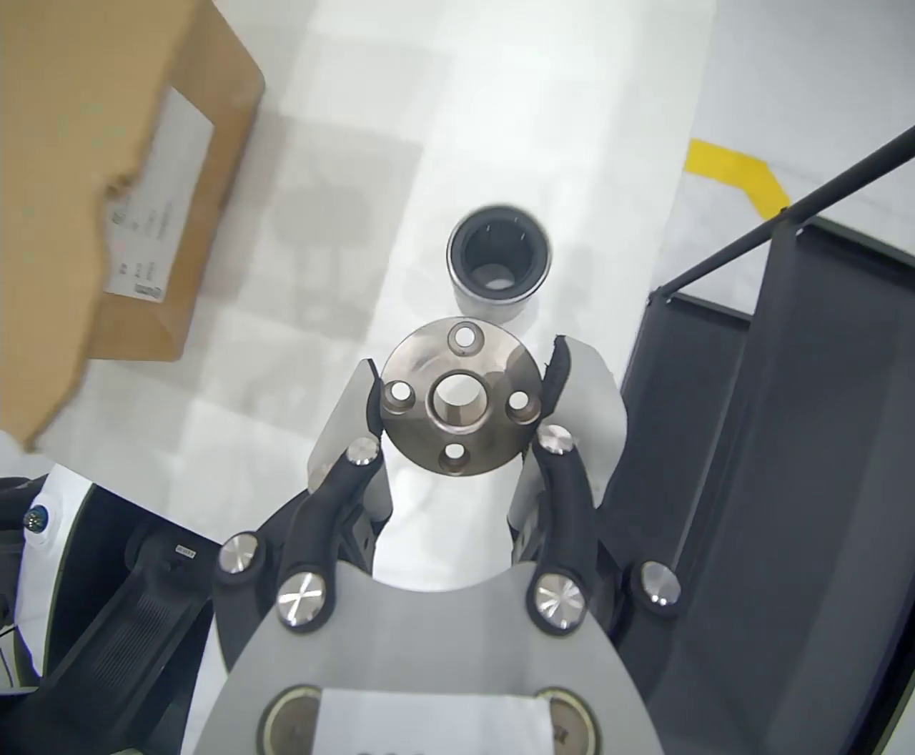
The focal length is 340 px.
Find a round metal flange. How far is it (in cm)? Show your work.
Position in the image: (465, 436)
Edges: (459, 475), (463, 318)
Span in the image = √((463 - 459)² + (475 - 318)²) = 157 px
Real span ≈ 5.1 cm
Depth = focal length · real span / span in the image = 340 · 5.1 / 157 = 11.0 cm
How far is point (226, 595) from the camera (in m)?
0.066
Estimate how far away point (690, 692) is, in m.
0.371
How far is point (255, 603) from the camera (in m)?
0.065
